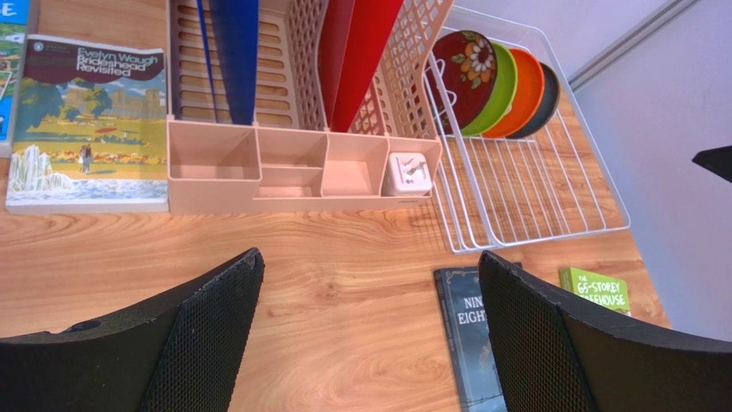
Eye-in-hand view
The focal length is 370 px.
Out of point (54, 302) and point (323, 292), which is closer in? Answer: Point (54, 302) is the nearer one.
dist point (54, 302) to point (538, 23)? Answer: About 853 mm.
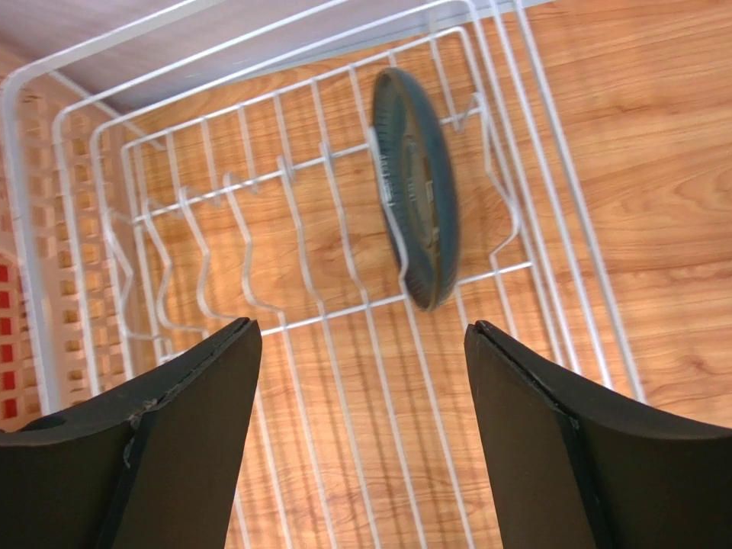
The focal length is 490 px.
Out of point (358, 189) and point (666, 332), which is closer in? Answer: Point (666, 332) is the nearer one.
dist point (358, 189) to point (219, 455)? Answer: About 277 mm.
